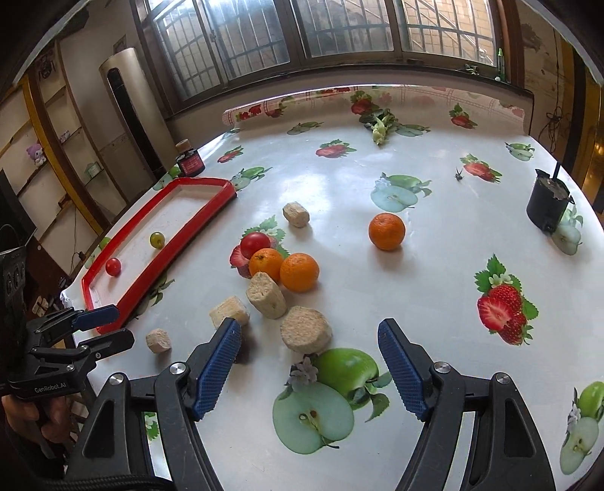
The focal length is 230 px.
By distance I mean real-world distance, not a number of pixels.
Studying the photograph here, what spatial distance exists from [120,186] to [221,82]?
1.268 m

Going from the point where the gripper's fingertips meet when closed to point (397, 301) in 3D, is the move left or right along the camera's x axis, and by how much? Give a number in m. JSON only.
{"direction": "right", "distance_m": 0.075}

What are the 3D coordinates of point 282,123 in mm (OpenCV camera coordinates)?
(-72, -392, 581)

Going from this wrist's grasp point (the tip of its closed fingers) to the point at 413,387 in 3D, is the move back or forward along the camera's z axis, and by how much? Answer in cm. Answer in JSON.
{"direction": "back", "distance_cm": 5.9}

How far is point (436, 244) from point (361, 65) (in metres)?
1.253

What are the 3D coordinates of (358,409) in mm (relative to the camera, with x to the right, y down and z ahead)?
(35, 105, 136)

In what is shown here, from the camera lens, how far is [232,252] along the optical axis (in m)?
0.269

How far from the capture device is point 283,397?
153mm

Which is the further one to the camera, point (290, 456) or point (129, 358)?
point (129, 358)

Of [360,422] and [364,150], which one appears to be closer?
[360,422]

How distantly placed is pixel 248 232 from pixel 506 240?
1.036 feet

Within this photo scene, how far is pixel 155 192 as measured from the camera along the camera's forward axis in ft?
1.513

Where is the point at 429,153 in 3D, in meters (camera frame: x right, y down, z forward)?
(0.211, -0.186, 0.333)

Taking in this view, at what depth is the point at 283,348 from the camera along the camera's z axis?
7.08 inches

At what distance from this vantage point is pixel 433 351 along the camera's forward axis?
0.150 metres

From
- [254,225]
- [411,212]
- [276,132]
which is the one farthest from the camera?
[276,132]

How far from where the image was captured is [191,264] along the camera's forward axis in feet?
0.890

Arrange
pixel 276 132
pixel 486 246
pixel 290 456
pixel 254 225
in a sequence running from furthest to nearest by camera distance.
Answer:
pixel 276 132 > pixel 254 225 > pixel 486 246 > pixel 290 456

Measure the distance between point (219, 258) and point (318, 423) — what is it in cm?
21.0

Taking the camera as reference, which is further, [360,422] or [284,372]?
[284,372]

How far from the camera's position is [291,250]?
0.250 m

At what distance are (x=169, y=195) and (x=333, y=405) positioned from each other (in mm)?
485

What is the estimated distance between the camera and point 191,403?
6.0cm

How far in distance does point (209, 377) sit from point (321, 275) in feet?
0.511

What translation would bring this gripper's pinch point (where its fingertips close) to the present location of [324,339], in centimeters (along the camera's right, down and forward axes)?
(1.1, 2.1, 3.2)

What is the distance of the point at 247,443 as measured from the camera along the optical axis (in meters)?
0.131

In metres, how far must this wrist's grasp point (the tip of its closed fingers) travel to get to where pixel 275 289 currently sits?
0.060
